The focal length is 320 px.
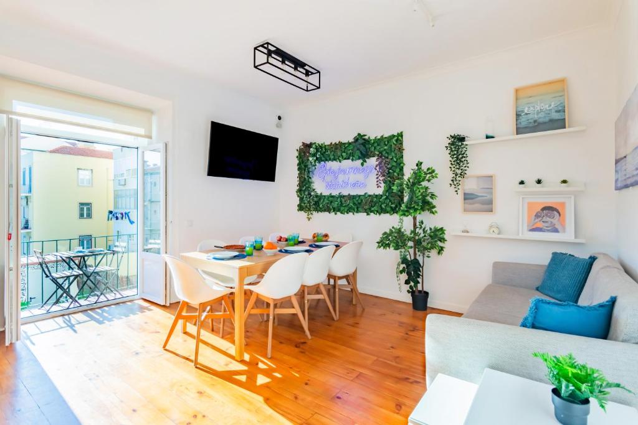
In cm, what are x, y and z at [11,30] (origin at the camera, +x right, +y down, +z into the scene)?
(-286, -169, 299)

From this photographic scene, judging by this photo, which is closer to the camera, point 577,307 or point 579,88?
point 577,307

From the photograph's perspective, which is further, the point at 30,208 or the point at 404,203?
the point at 30,208

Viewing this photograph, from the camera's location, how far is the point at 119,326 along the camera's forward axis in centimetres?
346

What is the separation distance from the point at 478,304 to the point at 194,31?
12.2ft

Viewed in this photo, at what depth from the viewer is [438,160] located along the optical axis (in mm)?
4133

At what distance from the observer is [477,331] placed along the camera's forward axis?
1.60 m

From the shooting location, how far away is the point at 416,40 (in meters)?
3.38

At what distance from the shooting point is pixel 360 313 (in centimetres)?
396

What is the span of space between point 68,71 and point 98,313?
2.73 meters

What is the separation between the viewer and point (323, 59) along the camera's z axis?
3.81m

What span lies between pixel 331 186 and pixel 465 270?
228 cm

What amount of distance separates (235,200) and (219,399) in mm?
3287

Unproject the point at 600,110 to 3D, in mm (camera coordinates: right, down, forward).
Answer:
(2764, -1002, 3154)

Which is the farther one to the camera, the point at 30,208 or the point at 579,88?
the point at 30,208

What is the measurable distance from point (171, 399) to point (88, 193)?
271 inches

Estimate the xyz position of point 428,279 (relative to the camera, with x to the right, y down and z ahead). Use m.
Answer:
(1.44, 0.89, 4.25)

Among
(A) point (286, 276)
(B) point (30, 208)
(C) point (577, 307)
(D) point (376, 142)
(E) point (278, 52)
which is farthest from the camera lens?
(B) point (30, 208)

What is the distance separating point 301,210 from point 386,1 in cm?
337

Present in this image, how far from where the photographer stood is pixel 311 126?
538cm

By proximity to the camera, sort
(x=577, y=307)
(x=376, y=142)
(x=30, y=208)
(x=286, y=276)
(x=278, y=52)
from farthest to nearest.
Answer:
(x=30, y=208) > (x=376, y=142) > (x=278, y=52) > (x=286, y=276) > (x=577, y=307)

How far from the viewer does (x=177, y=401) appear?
218cm

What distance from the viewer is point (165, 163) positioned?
4254mm
